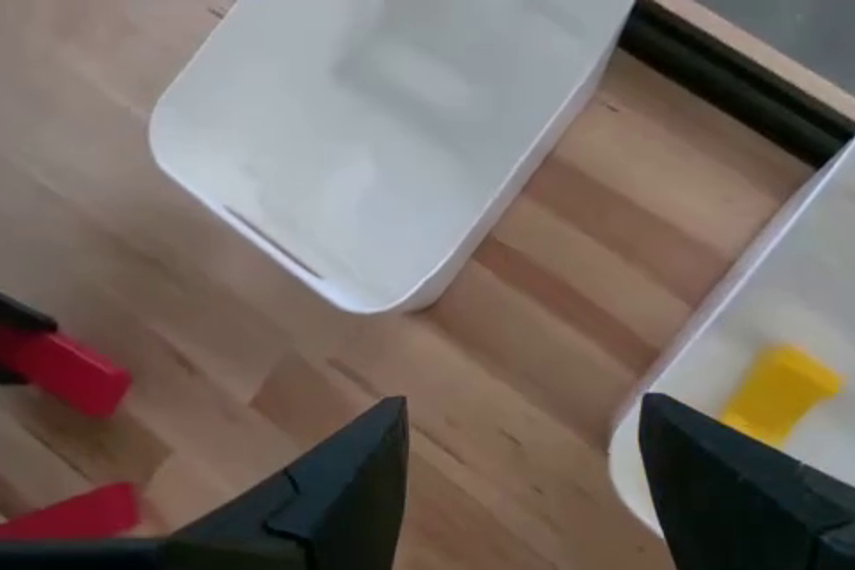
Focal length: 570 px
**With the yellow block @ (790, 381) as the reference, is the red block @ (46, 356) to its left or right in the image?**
left

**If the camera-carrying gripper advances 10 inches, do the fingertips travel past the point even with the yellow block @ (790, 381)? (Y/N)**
Y

